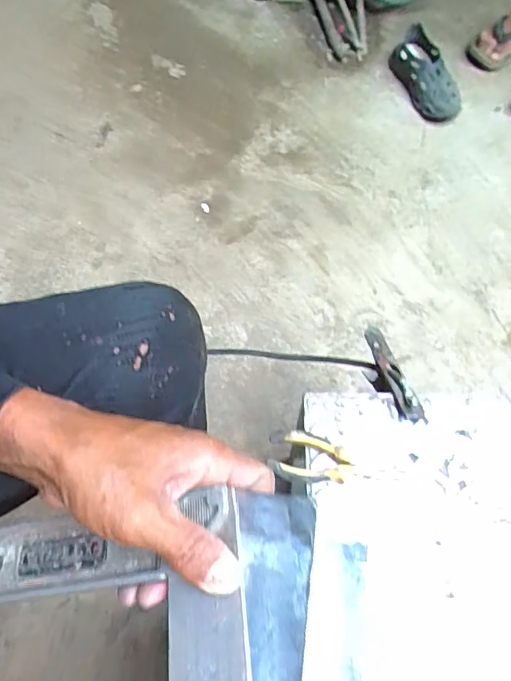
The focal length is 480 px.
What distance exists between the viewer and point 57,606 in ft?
2.414

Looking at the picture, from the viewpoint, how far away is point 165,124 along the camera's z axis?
3.805ft

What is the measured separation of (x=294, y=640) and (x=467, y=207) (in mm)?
1080

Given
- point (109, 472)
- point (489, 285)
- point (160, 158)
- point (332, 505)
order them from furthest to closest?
1. point (160, 158)
2. point (489, 285)
3. point (332, 505)
4. point (109, 472)

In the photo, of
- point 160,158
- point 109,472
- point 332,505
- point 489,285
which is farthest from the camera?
point 160,158

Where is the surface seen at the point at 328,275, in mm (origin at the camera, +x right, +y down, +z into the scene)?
(151, -135, 1006)

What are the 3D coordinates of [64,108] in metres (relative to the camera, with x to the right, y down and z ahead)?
(-0.469, -0.570, 1.192)

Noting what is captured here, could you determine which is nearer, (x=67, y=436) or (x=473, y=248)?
(x=67, y=436)

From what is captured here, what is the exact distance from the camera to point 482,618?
1.530 feet

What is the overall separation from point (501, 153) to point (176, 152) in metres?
0.797

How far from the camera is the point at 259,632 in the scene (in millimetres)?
242

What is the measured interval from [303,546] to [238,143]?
1.091 m

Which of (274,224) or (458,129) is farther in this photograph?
(458,129)

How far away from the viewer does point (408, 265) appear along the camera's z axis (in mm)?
1022

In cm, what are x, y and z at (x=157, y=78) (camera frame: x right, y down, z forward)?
(-25.0, -67.4, 124.5)

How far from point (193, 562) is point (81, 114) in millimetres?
1212

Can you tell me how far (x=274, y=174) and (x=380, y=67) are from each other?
0.481 m

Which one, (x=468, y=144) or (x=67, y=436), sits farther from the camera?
(x=468, y=144)

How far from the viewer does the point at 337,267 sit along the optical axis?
1009 mm

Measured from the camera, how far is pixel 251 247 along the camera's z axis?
104.0 centimetres

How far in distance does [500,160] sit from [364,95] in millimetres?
382

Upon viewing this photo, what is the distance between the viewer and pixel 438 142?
1.166m

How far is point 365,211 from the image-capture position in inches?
42.00
